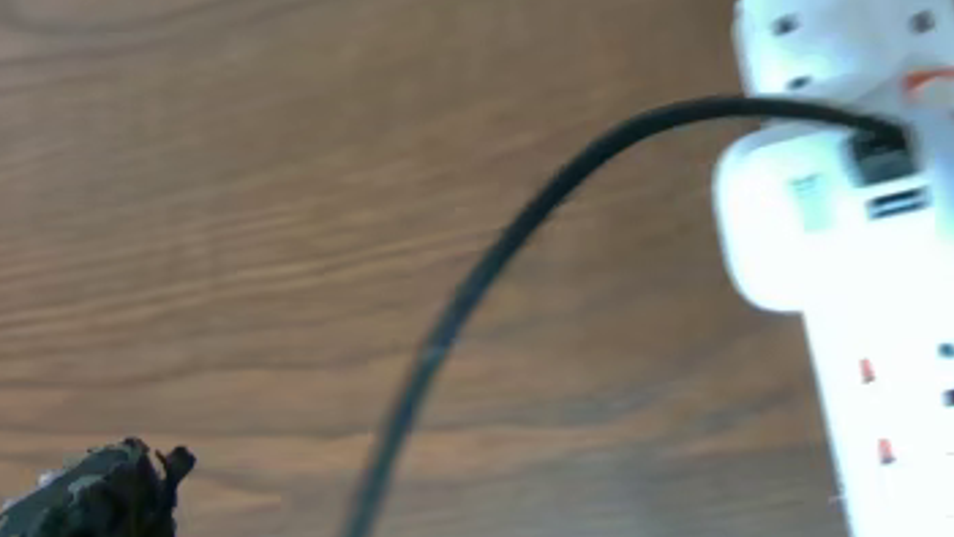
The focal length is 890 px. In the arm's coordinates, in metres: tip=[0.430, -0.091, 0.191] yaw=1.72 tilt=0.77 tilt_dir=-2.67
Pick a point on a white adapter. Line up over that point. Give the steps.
White adapter: pixel (879, 243)
Spot straight below the gripper: (762, 457)
Gap right in the picture ≈ 0.038 m
Gap up in the picture ≈ 0.054 m
Picture right, in the arm's axes = (cos(yaw), sin(yaw)) = (cos(1.72), sin(1.72)) = (-0.149, 0.989)
Picture up, in the arm's axes = (-sin(yaw), cos(yaw)) = (-0.989, -0.149)
Move = gap right × picture right + gap up × picture up = 0.038 × (-0.149, 0.989) + 0.054 × (-0.989, -0.149) = (-0.059, 0.030) m
Goal = tip + move = (0.430, -0.091) + (-0.059, 0.030) = (0.371, -0.061) m
Length of the move = √((-0.059)² + 0.030²) = 0.066 m
Lined up before the move (within 0.02 m)? 0.066 ≥ 0.02, so no
